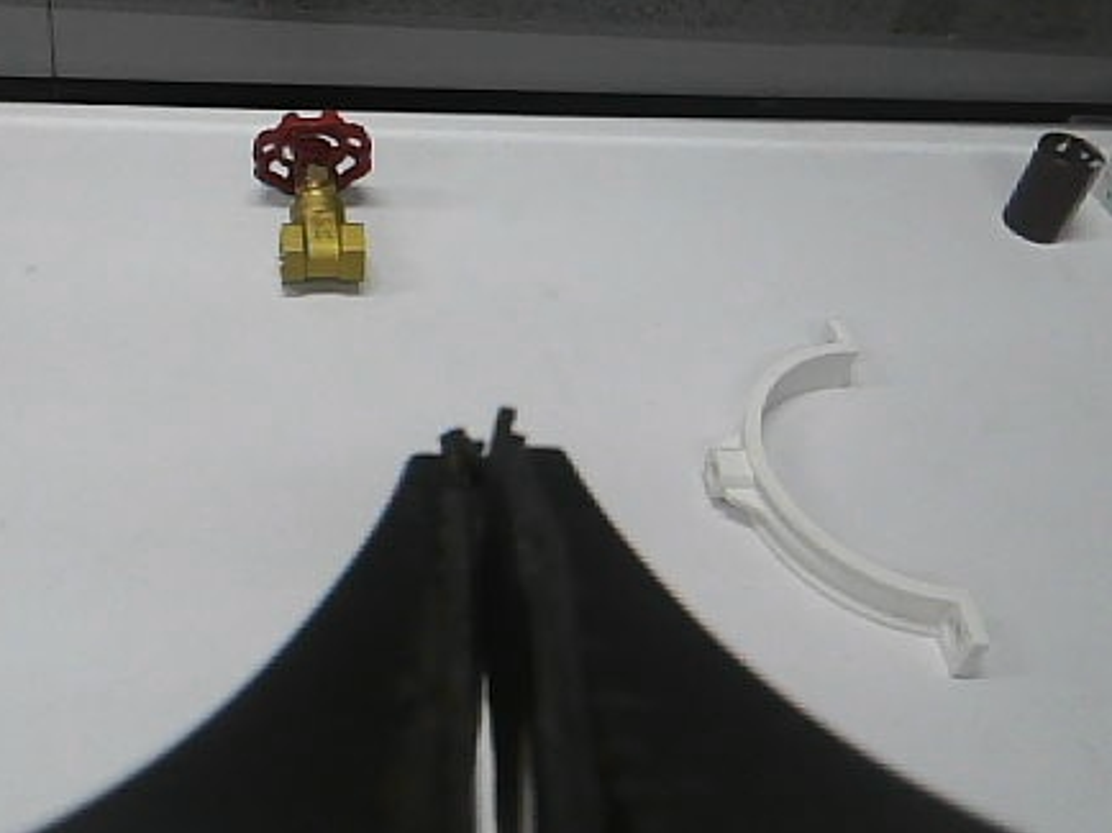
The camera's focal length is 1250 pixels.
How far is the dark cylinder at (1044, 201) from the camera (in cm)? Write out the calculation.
Physical size ≈ 5.2 cm
Edge pixels: (1025, 238), (1078, 138)
Size in pixels = sqrt((1078 - 1025)^2 + (238 - 138)^2) = 113 px
Distance = focal length * physical size / size in pixels = 1250 * 5.2 / 113 = 57.5 cm
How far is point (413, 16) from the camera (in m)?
0.596
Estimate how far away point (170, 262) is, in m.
0.522
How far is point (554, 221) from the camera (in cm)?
57.8
